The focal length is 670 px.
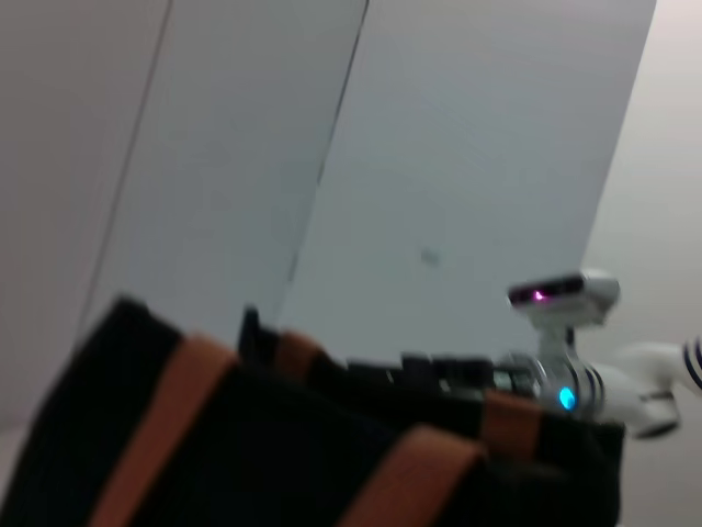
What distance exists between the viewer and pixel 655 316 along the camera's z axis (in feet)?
6.475

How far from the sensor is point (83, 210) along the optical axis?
65.8 centimetres

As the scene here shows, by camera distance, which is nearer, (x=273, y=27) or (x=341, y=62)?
(x=273, y=27)

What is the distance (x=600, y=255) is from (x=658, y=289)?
0.187 m

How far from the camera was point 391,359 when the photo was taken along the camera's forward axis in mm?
983

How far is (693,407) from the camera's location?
1793 millimetres

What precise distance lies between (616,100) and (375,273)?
0.406m

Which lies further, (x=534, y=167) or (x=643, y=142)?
(x=643, y=142)

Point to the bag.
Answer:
[274, 461]

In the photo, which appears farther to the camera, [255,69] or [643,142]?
[643,142]

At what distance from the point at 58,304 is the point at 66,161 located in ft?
0.468

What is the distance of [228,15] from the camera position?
0.755 meters

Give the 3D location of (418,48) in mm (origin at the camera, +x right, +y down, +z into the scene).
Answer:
(109, -318, 980)

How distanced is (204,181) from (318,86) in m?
0.256

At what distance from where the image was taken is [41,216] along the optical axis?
0.617m

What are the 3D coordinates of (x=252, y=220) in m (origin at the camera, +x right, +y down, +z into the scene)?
(-0.124, -0.063, 0.908)

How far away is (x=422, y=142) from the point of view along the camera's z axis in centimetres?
97.7

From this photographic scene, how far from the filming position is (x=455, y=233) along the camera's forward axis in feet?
3.157
